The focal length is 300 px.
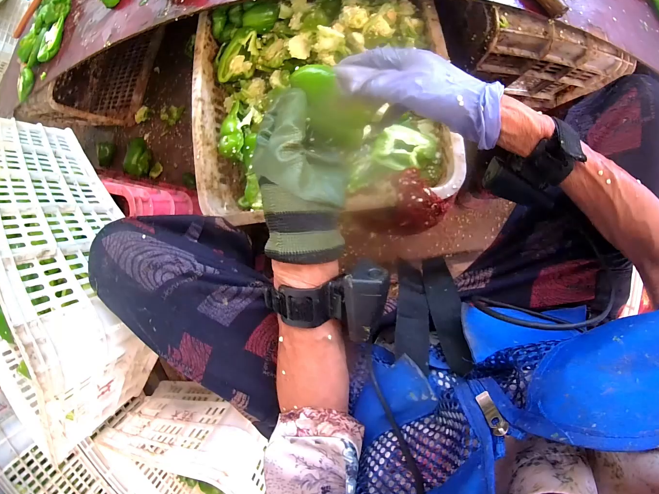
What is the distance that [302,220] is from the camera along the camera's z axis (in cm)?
22.5

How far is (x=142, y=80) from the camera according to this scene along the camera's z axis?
0.660 metres

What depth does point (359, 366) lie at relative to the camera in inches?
11.30

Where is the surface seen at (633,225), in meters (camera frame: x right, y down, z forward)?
(0.241, -0.012, 0.143)

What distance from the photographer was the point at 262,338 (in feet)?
0.924

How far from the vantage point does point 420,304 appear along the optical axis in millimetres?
286

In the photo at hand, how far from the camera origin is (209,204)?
1.274ft

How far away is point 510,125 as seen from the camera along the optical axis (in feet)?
0.572

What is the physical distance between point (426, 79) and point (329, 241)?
14.6 centimetres

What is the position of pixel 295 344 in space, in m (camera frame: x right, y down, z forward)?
(-0.030, 0.083, 0.245)

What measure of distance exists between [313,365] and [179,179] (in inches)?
25.92

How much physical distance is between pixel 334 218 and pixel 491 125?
0.142 m

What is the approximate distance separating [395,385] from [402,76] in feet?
0.848

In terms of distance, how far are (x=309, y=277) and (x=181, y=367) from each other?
6.74 inches

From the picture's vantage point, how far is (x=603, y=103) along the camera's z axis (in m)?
0.210

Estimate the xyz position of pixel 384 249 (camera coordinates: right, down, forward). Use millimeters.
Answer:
(117, 5, 633)

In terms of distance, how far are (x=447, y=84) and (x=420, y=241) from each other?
47.3 centimetres

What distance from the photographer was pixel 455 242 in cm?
61.6
